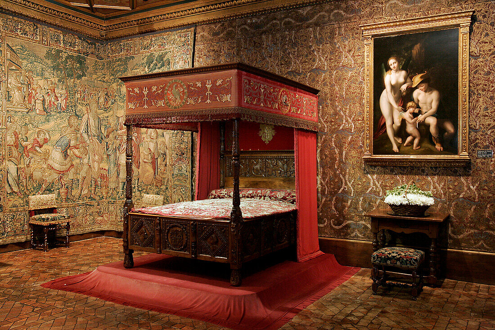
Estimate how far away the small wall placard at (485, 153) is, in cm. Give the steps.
Edges: (477, 153), (492, 153)
True size ≈ 21.9 cm
Size in pixels = 492 - 477 = 15 px
Focal length ≈ 440 px
Depth = focal length · true size / size in pixels = 440 · 21.9 / 15 = 642.4 cm
